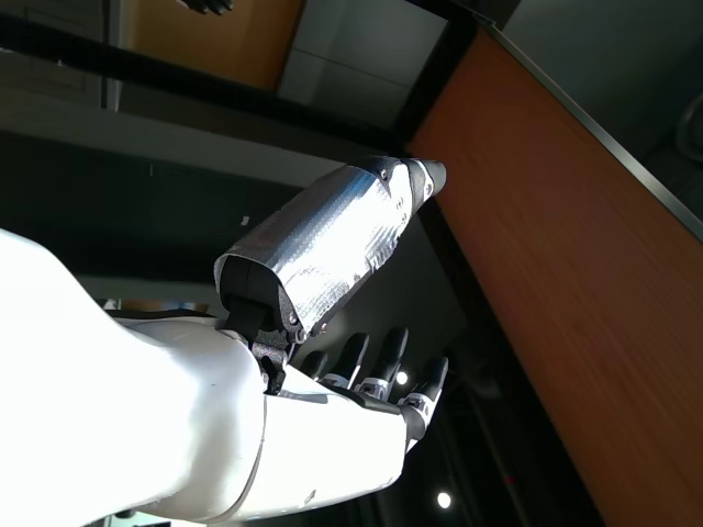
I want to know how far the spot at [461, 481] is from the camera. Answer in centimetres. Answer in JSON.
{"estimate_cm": 395.1}

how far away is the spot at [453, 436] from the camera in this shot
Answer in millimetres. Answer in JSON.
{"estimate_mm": 4142}

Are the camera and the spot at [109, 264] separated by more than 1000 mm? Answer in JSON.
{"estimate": true}

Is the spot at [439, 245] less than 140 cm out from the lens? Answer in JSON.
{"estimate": true}

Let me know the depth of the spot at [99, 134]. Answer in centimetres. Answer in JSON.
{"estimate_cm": 186.7}

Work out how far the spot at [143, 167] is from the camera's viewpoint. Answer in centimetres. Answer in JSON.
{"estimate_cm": 203.8}

